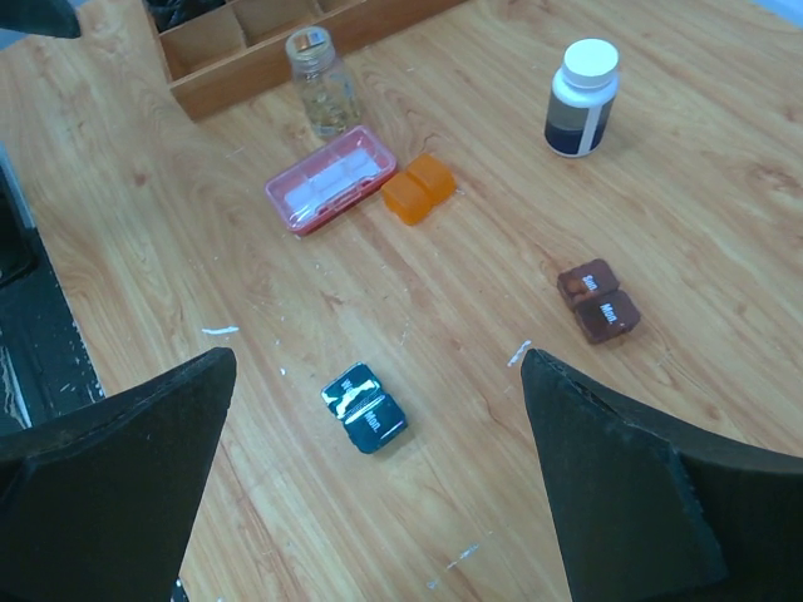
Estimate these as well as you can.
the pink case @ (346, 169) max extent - 0.115 meters
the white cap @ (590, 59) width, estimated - 0.039 meters
